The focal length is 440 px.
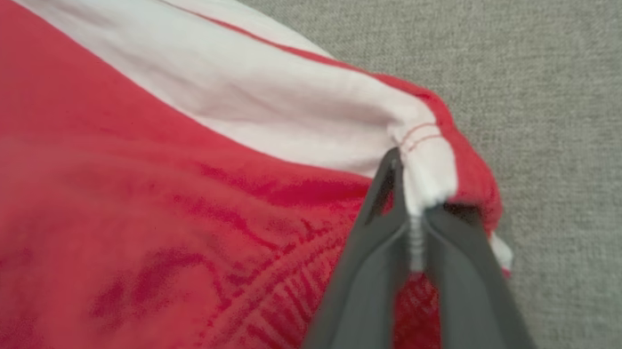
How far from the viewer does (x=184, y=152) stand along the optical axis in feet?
0.45

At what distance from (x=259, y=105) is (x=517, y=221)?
77 mm

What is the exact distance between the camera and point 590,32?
0.344ft

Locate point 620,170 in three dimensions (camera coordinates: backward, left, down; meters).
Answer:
(-0.089, -0.070, 0.000)

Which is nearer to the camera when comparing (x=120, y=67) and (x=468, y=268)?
(x=468, y=268)

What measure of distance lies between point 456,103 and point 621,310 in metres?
0.06

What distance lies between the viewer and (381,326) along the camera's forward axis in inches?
2.57

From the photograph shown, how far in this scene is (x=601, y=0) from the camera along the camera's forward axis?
0.11 metres

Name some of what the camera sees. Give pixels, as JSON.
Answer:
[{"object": "garment", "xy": [54, 179]}]

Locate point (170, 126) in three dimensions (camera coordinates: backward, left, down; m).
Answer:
(-0.147, 0.043, -0.015)

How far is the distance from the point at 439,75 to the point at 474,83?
11 mm

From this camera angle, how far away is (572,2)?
0.11 meters

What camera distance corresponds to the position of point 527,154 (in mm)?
100

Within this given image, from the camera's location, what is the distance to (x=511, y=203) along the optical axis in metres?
0.10

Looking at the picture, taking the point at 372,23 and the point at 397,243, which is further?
the point at 372,23

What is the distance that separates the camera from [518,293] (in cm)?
9.0

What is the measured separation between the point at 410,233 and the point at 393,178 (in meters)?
0.02

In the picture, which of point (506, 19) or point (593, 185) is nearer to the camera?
point (593, 185)
